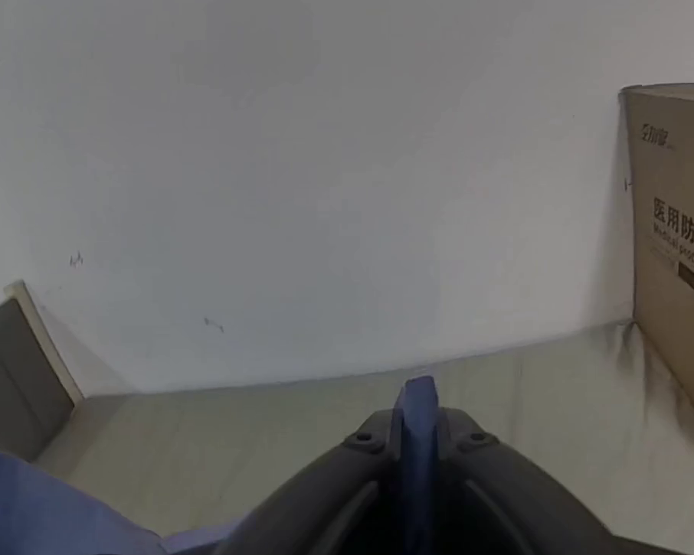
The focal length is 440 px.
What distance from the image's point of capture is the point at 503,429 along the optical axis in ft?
2.19

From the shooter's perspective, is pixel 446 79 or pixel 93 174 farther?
pixel 93 174

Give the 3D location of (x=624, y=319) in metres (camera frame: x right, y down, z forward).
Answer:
(0.597, 0.104, 0.812)

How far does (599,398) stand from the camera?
0.65m

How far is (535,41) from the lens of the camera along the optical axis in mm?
626

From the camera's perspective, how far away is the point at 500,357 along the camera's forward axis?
846 millimetres

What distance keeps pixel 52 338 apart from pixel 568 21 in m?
1.48

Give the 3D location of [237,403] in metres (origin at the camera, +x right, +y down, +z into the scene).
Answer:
(-0.251, 0.286, 0.951)

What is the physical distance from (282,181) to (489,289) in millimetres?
458

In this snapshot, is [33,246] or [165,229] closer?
[165,229]

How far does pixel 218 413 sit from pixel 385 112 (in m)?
0.72

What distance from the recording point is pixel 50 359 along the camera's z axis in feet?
3.53

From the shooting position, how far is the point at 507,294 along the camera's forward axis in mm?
833

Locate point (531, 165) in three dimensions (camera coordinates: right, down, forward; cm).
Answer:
(33.4, -20.2, 72.2)

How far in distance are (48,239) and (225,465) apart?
0.71 metres

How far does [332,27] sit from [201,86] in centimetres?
27.5

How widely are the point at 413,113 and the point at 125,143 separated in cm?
59.9

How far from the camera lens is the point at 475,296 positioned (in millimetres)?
847

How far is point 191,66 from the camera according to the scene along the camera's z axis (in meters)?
0.74

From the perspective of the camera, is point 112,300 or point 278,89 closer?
point 278,89

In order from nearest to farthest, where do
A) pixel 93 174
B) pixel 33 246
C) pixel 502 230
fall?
pixel 502 230
pixel 93 174
pixel 33 246

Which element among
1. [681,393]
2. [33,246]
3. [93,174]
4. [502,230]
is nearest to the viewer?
[681,393]

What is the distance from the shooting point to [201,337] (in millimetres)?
990
